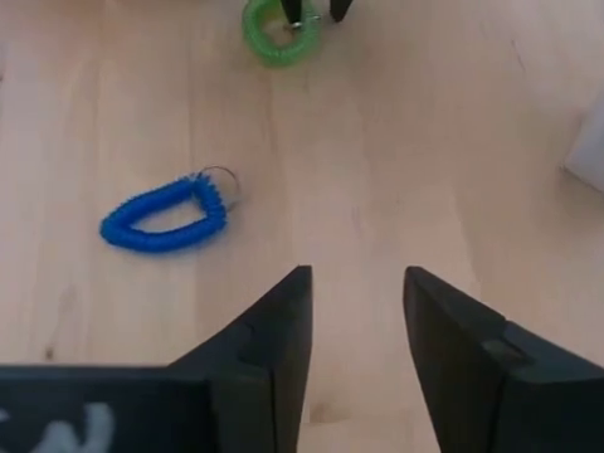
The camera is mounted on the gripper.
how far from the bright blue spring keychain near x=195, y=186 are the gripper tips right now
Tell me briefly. 4.8 in, roughly.
